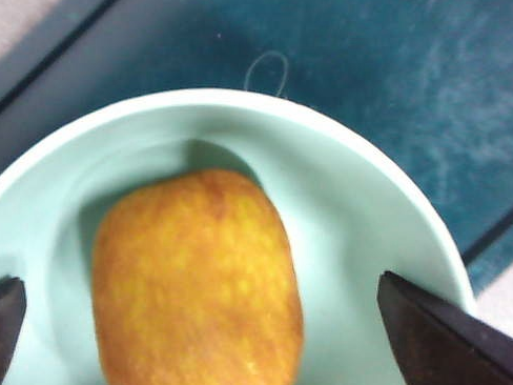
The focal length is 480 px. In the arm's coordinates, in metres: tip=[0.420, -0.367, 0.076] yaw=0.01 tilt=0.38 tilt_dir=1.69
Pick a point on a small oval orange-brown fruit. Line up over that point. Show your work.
Small oval orange-brown fruit: pixel (200, 332)
Where the gripper would land: (208, 287)
Error right in the picture ≈ -0.001 m
Error up in the picture ≈ -0.008 m
Picture right, in the arm's axes = (cos(yaw), sin(yaw)) = (cos(0.01), sin(0.01)) = (1.000, 0.010)
Picture up, in the arm's axes = (-sin(yaw), cos(yaw)) = (-0.010, 1.000)
Move = error right × picture right + error up × picture up = -0.001 × (1.000, 0.010) + (-0.008) × (-0.010, 1.000) = (-0.001, -0.008) m
Target = tip + move = (0.420, -0.367) + (-0.001, -0.008) = (0.419, -0.375) m
Distance to move = √((-0.001)² + (-0.008)²) = 0.008 m
Lined up before moving (within 0.02 m)? 0.008 < 0.02, so yes
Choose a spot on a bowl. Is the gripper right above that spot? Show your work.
Bowl: pixel (358, 222)
Where the gripper would land: (208, 287)
Error right in the picture ≈ 0.042 m
Error up in the picture ≈ 0.016 m
Picture right, in the arm's axes = (cos(yaw), sin(yaw)) = (cos(0.01), sin(0.01)) = (1.000, 0.010)
Picture up, in the arm's axes = (-sin(yaw), cos(yaw)) = (-0.010, 1.000)
Move = error right × picture right + error up × picture up = 0.042 × (1.000, 0.010) + 0.016 × (-0.010, 1.000) = (0.042, 0.016) m
Target = tip + move = (0.420, -0.367) + (0.042, 0.016) = (0.462, -0.351) m
Distance to move = √(0.042² + 0.016²) = 0.045 m
Lined up (within 0.02 m)? 0.045 ≥ 0.02, so no
